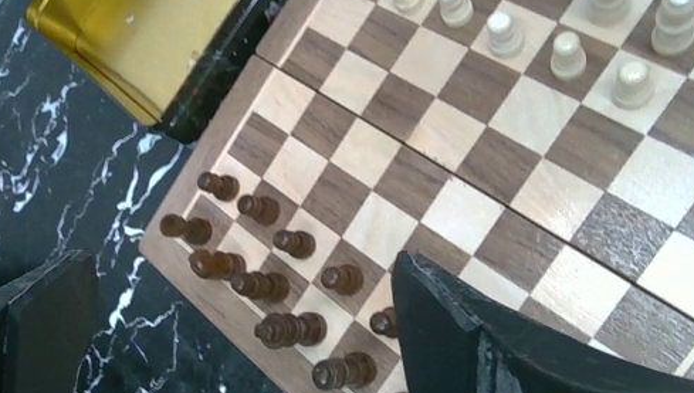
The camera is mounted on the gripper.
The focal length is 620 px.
Q: What's the 3D distance the point at <33, 47> to the point at <447, 388>? Measure in inches.
A: About 19.6 inches.
Q: Tell me how far it is between the point at <610, 88> and the point at <440, 57>. Measure in inches.
A: Somewhere around 3.2 inches.
Q: depth from camera for the point at <610, 88>
Measure in inches.
A: The depth is 11.6 inches.
Q: i need the depth for the point at <440, 57>
Measure in inches.
A: Looks like 12.9 inches.
Q: If you measured from the camera, would the point at <561, 78> or the point at <33, 47> be closer?
A: That would be the point at <561, 78>.
Q: Range to the point at <14, 338>? Measure in inches.
A: Depth: 3.9 inches.
